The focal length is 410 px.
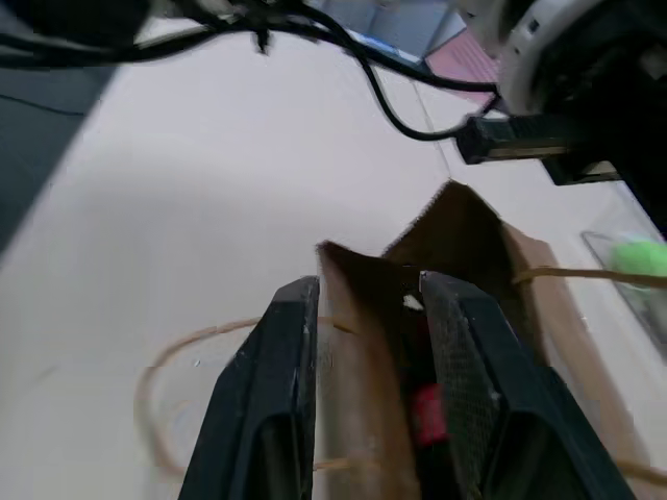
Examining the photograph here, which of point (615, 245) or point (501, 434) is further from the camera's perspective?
point (615, 245)

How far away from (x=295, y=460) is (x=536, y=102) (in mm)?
149

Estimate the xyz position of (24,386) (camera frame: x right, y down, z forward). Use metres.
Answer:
(-0.148, 0.066, 0.196)

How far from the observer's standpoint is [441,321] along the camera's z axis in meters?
0.085

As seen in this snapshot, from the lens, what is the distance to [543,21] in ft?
0.454

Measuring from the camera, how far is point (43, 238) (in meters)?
0.250

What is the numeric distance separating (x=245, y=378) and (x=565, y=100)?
14.3cm

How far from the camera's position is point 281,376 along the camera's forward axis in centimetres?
6.4

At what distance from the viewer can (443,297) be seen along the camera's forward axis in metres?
0.084

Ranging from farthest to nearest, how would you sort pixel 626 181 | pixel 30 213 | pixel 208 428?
pixel 30 213 > pixel 626 181 > pixel 208 428

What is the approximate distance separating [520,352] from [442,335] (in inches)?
0.79

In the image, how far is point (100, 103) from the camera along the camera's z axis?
0.350m

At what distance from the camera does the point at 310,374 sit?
0.068 metres

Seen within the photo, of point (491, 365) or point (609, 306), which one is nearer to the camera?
point (491, 365)

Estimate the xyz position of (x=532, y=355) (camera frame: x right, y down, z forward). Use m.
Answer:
(0.033, 0.017, 0.066)

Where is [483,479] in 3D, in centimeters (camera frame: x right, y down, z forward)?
(2.5, 3.7, 6.6)

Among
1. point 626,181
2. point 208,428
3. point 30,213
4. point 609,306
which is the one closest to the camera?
point 208,428

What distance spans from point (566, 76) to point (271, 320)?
133mm

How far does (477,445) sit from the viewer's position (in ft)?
0.218

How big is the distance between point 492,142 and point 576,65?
50 millimetres

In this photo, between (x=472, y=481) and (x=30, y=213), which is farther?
(x=30, y=213)

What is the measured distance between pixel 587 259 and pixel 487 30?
1.416ft

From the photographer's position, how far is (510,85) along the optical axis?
0.508 feet
